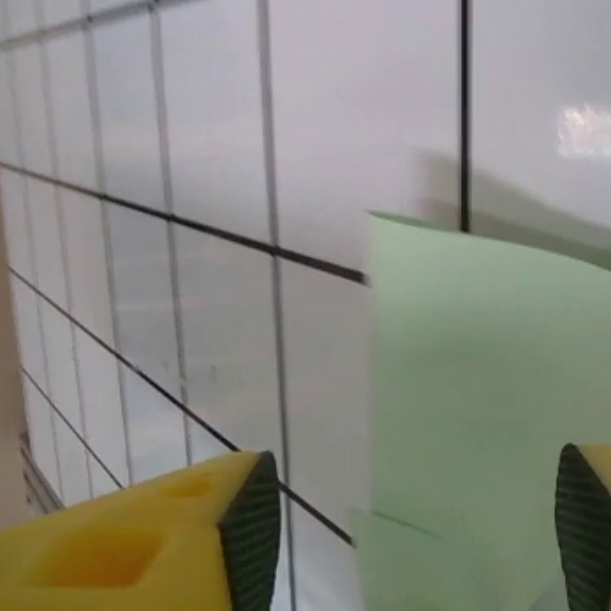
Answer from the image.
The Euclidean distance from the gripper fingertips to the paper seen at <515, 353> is 86 millimeters.
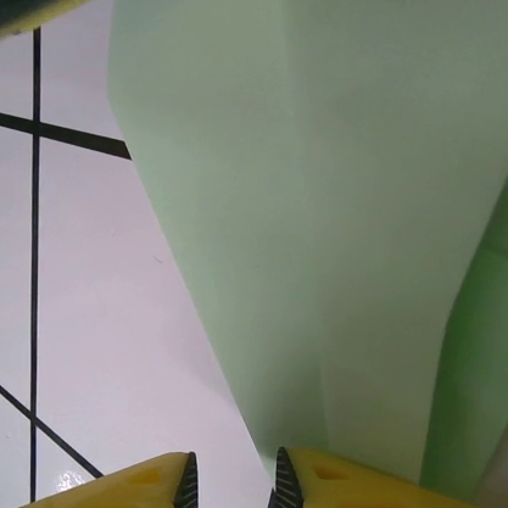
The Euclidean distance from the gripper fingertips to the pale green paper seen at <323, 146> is 63 millimeters.
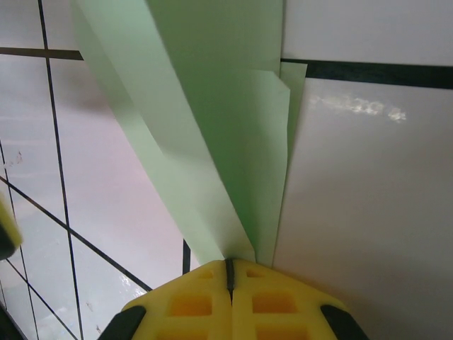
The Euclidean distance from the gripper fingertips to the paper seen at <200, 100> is 57 millimeters.
